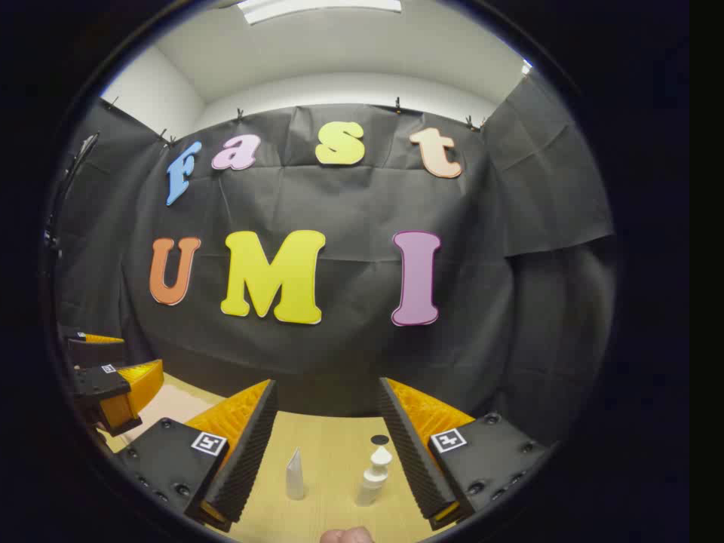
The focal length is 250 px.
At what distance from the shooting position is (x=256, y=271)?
0.726 meters

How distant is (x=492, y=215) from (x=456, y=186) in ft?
0.569

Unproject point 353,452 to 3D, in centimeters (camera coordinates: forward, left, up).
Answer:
(49.5, 0.0, -54.4)

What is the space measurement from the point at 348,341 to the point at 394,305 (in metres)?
0.181

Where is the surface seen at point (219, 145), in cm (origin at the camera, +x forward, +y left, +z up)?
(80.7, 57.3, 64.0)

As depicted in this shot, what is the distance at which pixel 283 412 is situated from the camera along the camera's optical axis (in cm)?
68.2

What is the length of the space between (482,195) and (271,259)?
78.3cm

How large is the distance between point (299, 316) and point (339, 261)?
0.725 feet

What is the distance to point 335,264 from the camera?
73.0 centimetres

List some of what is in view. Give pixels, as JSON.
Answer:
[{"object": "small white tube", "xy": [294, 476]}, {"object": "white pump bottle", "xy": [373, 476]}]

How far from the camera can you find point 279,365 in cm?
69.5

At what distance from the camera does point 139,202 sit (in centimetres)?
80.2

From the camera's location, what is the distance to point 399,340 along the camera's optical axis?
27.82 inches

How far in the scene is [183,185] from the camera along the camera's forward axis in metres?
0.801

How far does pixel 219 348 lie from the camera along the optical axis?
69.6 cm
